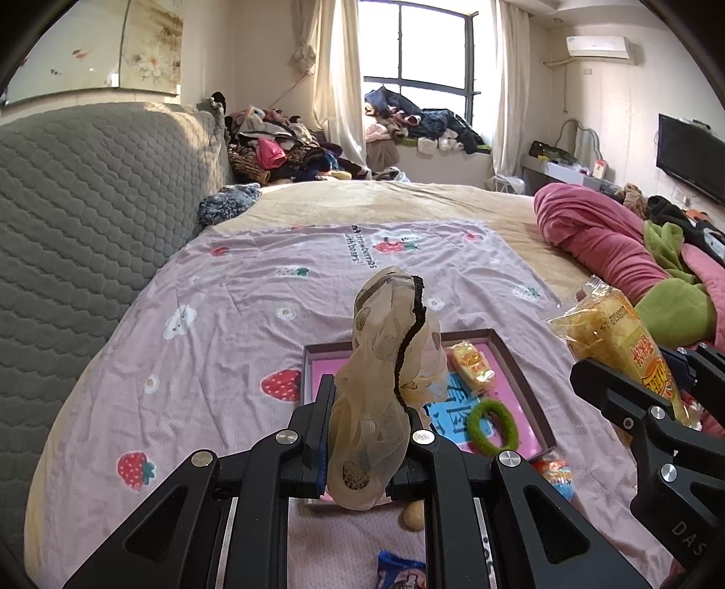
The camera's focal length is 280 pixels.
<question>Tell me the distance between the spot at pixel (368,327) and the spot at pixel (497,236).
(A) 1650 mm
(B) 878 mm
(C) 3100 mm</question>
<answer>B</answer>
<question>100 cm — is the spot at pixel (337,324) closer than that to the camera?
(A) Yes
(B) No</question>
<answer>A</answer>
